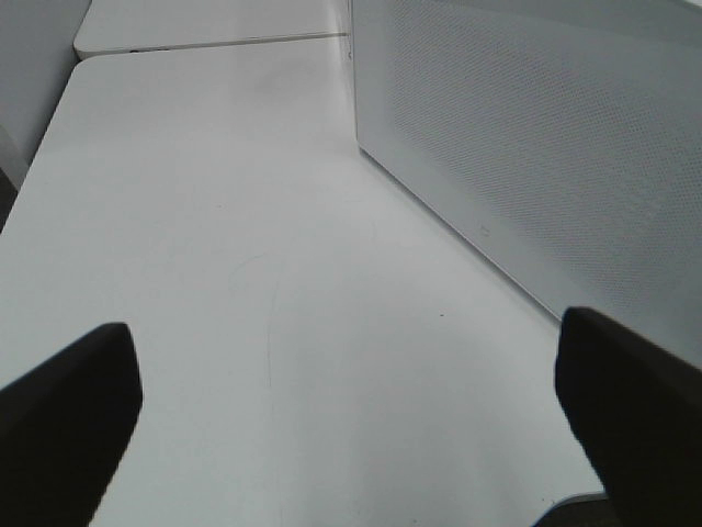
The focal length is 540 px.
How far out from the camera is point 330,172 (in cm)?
54.7

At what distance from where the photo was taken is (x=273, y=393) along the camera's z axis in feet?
1.297

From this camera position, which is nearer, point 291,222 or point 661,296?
point 661,296

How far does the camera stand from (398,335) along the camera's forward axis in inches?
16.60

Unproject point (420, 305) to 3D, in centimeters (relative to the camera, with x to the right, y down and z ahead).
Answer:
(5.8, 5.4, 43.7)

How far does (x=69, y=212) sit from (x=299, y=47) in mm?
350

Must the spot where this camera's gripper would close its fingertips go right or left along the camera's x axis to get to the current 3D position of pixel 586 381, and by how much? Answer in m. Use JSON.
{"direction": "right", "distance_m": 0.048}

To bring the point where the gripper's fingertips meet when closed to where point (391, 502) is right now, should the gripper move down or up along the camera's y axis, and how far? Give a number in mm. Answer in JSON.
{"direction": "down", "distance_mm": 134}

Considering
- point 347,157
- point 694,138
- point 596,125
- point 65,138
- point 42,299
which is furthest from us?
point 65,138

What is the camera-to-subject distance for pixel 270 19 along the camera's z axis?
752 mm

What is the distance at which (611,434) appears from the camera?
0.338 ft

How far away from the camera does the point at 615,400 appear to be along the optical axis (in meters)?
0.101

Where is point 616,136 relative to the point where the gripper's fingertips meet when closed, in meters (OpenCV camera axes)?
(0.144, -0.087, 0.173)

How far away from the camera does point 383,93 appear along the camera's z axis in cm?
46.9

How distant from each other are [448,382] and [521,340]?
0.067 metres

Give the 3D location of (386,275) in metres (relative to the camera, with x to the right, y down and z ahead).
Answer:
(0.032, 0.030, 0.460)

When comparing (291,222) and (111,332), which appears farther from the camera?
(291,222)

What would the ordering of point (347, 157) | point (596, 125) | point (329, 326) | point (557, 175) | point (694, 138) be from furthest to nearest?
1. point (347, 157)
2. point (329, 326)
3. point (557, 175)
4. point (596, 125)
5. point (694, 138)

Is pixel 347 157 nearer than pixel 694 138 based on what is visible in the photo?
No

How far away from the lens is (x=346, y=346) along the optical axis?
41.8 cm

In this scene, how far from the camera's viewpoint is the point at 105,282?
18.55 inches

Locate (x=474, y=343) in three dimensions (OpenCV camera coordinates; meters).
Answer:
(0.096, 0.079, 0.414)

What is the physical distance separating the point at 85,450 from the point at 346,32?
27.40 inches

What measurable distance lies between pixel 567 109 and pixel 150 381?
1.119ft

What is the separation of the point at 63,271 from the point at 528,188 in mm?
396

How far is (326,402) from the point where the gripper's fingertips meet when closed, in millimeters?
282

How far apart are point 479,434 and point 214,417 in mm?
185
